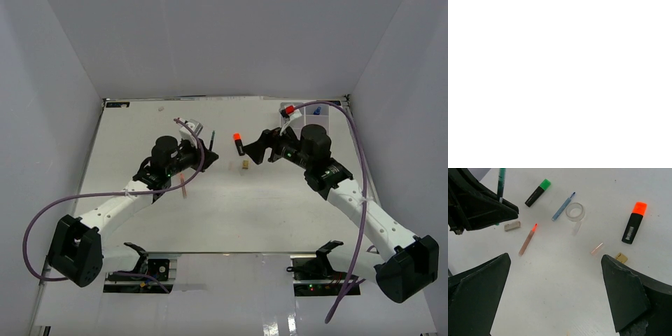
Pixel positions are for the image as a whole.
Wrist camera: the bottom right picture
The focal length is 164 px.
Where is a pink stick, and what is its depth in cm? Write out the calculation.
Location: (528, 240)
Opposite edges: (519, 255), (536, 223)
Size in pixels = √((536 − 519)² + (255 − 223)²) = 36 px
Actual size ≈ 10.6 cm
Distance = focal length × actual size / size in pixels = 164 × 10.6 / 36 = 48.3 cm
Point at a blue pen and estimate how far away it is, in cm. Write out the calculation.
Location: (564, 206)
Opposite edges: (552, 220), (575, 192)
Size in pixels = √((575 − 552)² + (220 − 192)²) = 36 px
Actual size ≈ 10.8 cm
Distance = focal length × actual size / size in pixels = 164 × 10.8 / 36 = 49.2 cm
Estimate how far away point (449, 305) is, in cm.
7.2
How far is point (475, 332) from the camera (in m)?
0.093
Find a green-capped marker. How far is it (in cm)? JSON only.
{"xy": [537, 193], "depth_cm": 52.3}
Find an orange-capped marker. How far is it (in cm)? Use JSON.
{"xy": [633, 223], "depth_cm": 38.1}
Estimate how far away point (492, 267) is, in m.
0.115
